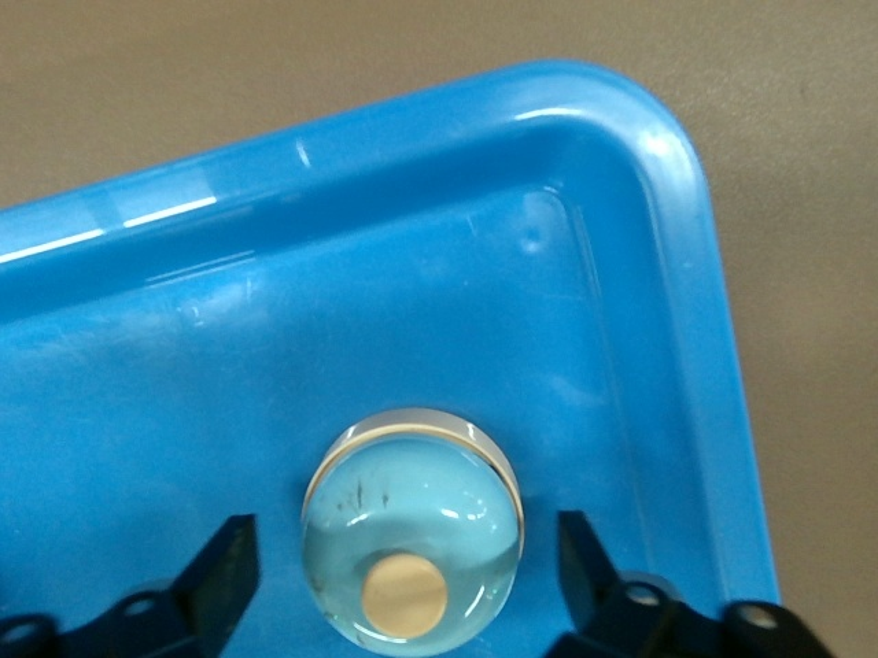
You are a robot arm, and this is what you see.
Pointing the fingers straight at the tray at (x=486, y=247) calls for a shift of 1 inch right and 3 inches up.
